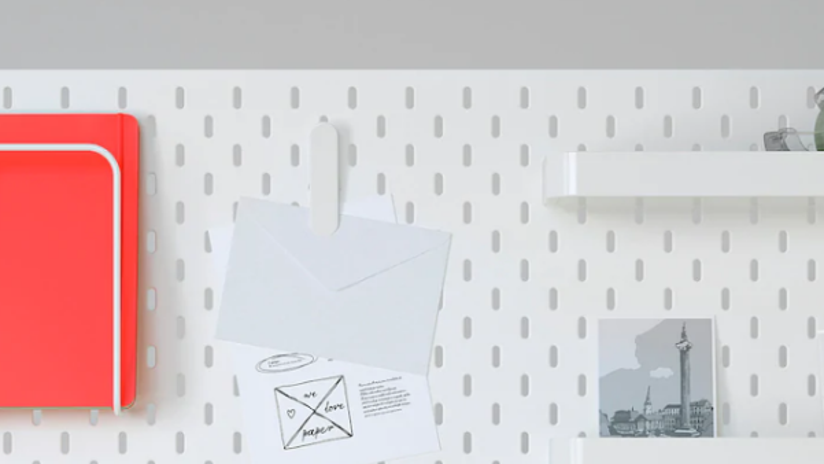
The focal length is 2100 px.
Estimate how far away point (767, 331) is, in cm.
148.4
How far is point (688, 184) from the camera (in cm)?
144.0
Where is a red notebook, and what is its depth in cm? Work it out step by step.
Position in the image: (30, 260)
Edge pixels: (25, 408), (39, 114)
Size in the image = √((39 − 25)² + (408 − 114)²) = 294 px
True size ≈ 20.5 cm
Depth = focal length × true size ÷ size in the image = 2100 × 20.5 ÷ 294 = 146.4 cm
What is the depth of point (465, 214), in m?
1.484
